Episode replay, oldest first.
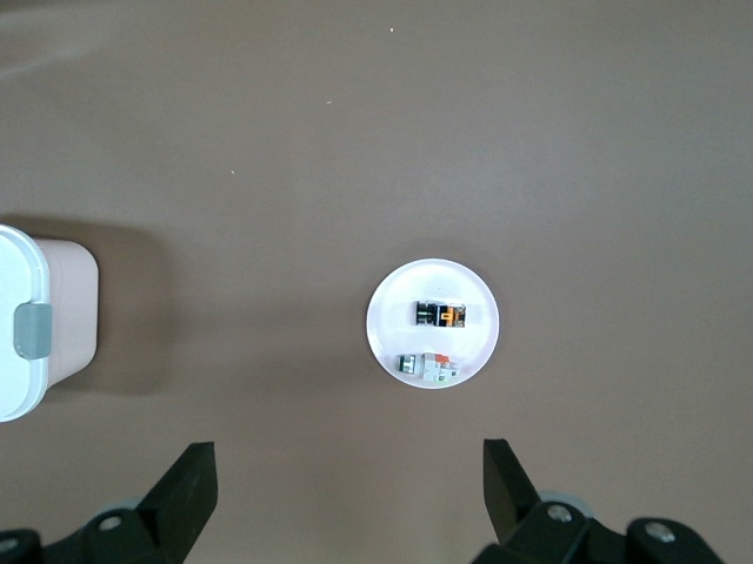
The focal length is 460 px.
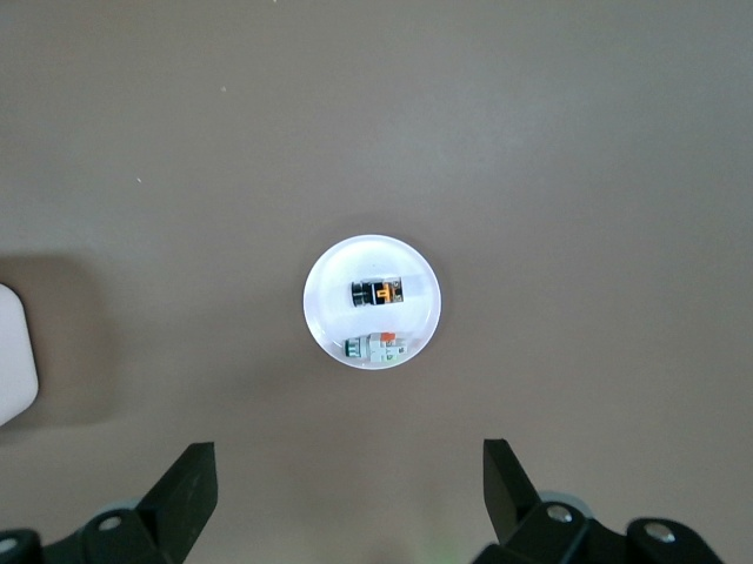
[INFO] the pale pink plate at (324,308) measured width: 18.8 cm
